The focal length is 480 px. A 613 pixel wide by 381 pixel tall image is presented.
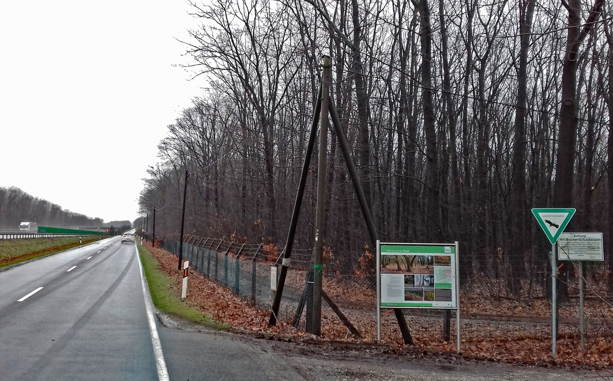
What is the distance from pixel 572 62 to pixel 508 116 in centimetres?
1085

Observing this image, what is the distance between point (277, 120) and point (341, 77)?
807cm

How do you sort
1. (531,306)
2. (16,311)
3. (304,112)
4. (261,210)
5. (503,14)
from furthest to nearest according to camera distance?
(261,210) → (304,112) → (503,14) → (531,306) → (16,311)

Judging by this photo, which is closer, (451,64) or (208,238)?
(451,64)

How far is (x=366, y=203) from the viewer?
1105 cm

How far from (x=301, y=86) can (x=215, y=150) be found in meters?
23.0

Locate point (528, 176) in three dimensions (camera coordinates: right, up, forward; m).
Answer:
(11.24, 0.70, 24.48)

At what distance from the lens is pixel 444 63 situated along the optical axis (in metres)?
20.2

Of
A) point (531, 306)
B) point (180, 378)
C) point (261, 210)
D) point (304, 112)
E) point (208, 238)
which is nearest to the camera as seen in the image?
point (180, 378)

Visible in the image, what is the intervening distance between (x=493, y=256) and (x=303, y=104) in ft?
46.7

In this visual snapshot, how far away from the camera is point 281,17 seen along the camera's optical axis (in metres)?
22.5

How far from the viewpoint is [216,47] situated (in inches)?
1075

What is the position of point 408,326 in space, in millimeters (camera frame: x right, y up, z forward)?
(2707, -3596, 12875)

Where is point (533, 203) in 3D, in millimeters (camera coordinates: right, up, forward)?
(10403, -585, 22203)

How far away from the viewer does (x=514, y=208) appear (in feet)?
67.1

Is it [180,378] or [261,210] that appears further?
[261,210]

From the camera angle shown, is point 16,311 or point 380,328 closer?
point 380,328

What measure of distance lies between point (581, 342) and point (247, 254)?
690 inches

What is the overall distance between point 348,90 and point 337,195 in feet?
21.8

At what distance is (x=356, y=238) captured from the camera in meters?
22.0

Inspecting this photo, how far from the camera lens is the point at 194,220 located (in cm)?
5250

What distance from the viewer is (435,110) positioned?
2512cm

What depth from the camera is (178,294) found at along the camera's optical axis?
55.6 feet
